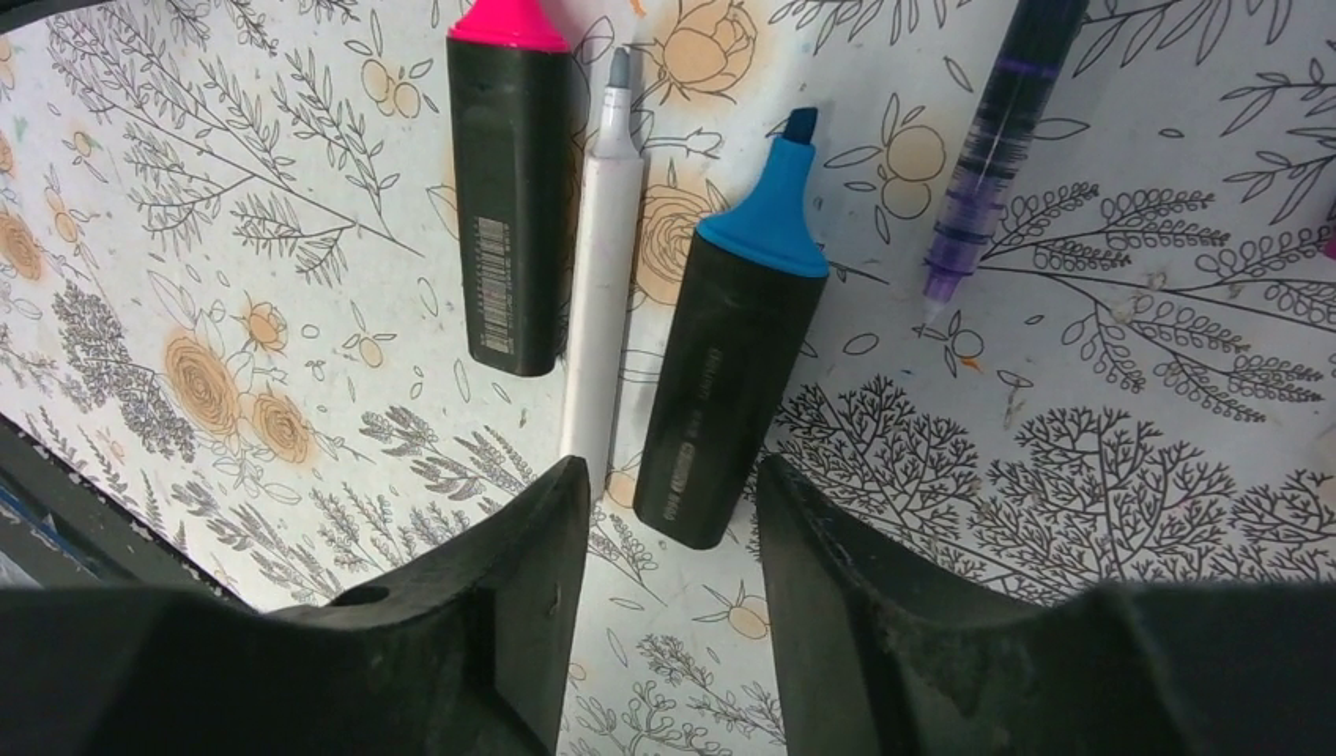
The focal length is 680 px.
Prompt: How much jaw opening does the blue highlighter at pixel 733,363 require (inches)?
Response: The width across the blue highlighter at pixel 733,363 works out to 1.0 inches.

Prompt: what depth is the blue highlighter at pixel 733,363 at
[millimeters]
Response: The blue highlighter at pixel 733,363 has a depth from the camera of 136 millimeters.

